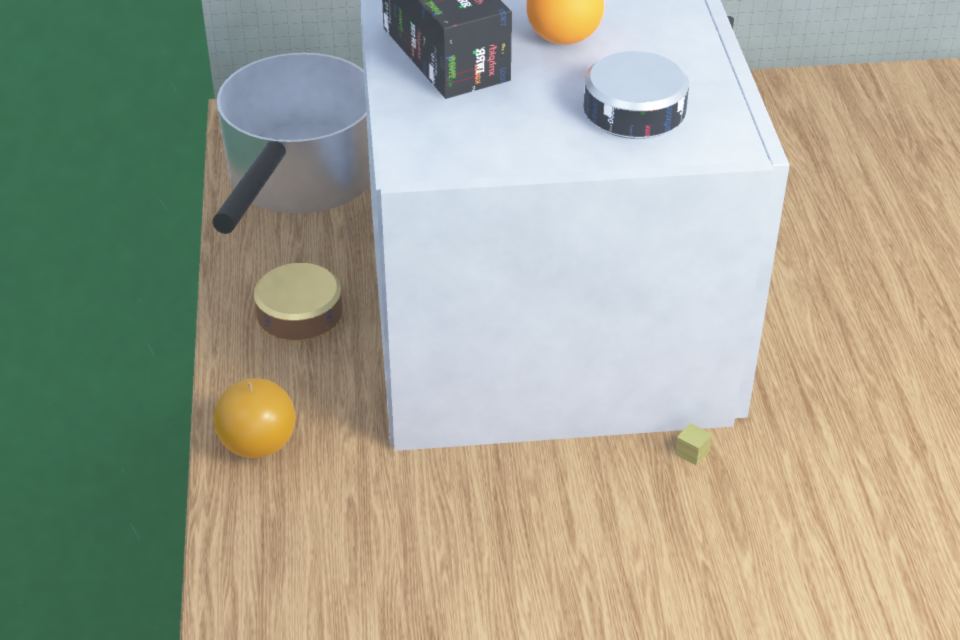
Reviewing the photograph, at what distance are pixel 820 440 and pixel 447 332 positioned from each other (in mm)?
365

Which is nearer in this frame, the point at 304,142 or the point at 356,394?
the point at 356,394

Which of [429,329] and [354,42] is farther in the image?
[354,42]

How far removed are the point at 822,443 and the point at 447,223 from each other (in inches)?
16.67

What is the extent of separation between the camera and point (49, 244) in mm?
2616

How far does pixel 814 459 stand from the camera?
1388 millimetres

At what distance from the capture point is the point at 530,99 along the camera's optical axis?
1.299 meters

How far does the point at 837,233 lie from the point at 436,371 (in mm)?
526

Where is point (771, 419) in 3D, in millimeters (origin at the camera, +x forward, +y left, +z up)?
(1425, -269, -92)

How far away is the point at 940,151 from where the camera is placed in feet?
5.706

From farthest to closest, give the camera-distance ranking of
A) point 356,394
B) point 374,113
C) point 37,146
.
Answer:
1. point 37,146
2. point 356,394
3. point 374,113

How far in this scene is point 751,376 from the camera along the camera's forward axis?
54.63 inches

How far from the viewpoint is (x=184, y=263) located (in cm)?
257.8

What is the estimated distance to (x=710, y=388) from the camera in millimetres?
1382

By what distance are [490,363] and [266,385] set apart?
0.660 ft

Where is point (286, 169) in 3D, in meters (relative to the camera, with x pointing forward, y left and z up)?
(1.614, 0.202, 0.157)

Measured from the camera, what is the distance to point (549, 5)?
1322mm
